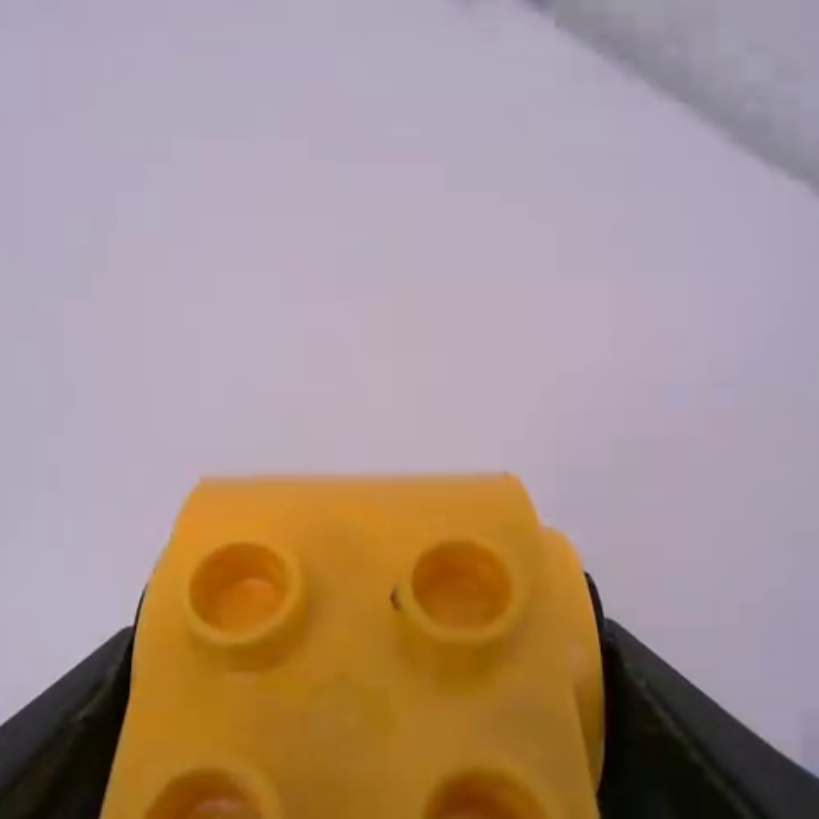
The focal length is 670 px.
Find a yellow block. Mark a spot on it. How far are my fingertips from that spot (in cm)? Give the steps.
Where the fingertips would meet: pixel (370, 662), depth: about 9.5 cm
Yellow block: pixel (365, 647), depth: about 6.7 cm
Forward = object depth - fingertip depth = 6.7 - 9.5 = -2.8 cm
Right of the fingertips: about -0.1 cm
Down from the fingertips: about -1.2 cm
Straight-line distance = sqrt(forward^2 + right^2 + down^2) = sqrt((-2.8)^2 + (-0.1)^2 + (-1.2)^2) = 3.0 cm
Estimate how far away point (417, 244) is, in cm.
28.6
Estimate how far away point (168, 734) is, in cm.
6.4
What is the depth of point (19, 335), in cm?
24.6
